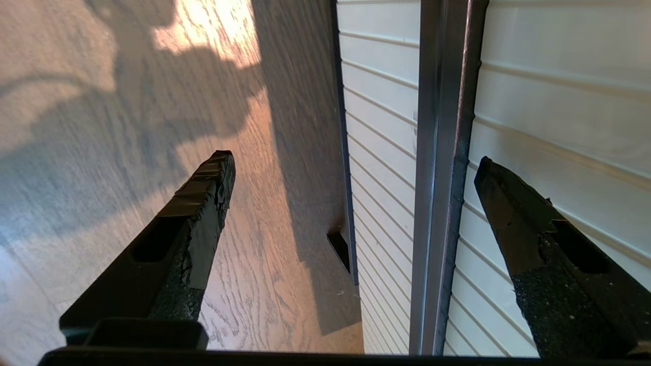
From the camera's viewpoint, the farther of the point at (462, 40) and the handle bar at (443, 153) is the handle bar at (443, 153).
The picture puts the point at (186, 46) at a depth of 318 mm.
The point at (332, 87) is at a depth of 388 mm.
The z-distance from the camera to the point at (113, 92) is 315 mm.
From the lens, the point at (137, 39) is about 302 mm away.
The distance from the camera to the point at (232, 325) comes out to 501 mm.
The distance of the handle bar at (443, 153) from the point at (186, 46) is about 280 mm.
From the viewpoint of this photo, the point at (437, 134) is 151 mm away.
